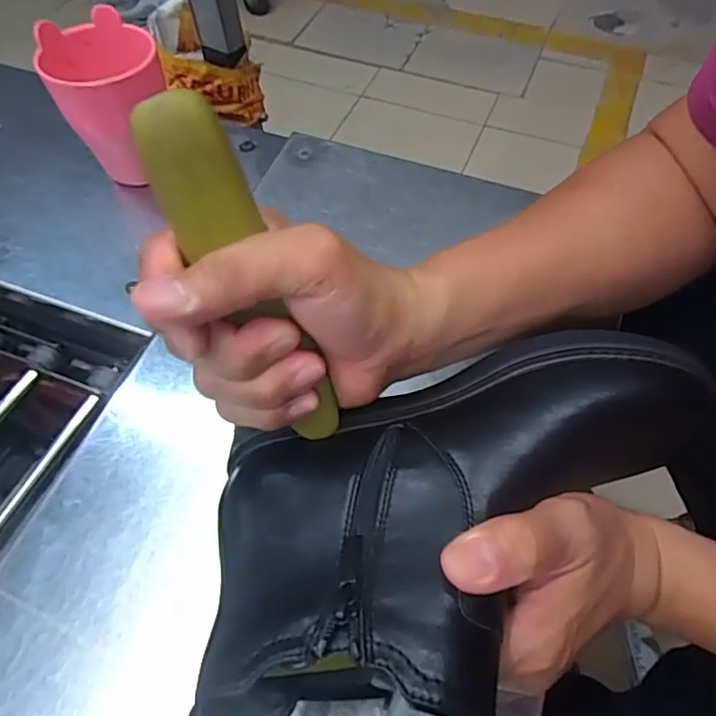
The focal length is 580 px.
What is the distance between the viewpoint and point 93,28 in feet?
1.477

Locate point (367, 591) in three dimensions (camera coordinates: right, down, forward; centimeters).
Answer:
(0.4, 9.0, 22.3)

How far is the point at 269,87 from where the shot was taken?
70.55 inches

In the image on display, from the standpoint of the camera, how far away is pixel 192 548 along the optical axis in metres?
0.334

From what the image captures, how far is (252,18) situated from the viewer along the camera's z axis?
2.000 m

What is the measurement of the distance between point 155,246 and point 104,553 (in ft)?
0.650

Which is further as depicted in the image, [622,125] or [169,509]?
[622,125]

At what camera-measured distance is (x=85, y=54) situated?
0.461 meters

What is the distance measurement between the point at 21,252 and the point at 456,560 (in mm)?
412

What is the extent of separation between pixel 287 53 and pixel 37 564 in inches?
75.38

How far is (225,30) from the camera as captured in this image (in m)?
0.520

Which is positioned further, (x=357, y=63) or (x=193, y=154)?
(x=357, y=63)

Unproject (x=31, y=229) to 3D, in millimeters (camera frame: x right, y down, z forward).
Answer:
(-254, -101, 472)

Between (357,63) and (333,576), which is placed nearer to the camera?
(333,576)

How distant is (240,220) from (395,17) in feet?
7.049

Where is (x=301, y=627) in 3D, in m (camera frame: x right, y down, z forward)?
(-0.021, 0.102, 0.222)

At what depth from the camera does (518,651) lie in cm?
23.0

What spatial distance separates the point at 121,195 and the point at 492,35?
1.840 m

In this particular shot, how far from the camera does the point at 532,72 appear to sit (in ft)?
5.962

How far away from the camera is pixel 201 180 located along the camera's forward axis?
216mm

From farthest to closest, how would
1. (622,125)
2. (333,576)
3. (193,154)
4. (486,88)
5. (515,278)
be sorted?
(486,88) → (622,125) → (515,278) → (333,576) → (193,154)

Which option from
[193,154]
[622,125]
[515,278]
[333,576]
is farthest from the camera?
[622,125]

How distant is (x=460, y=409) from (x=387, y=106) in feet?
5.506
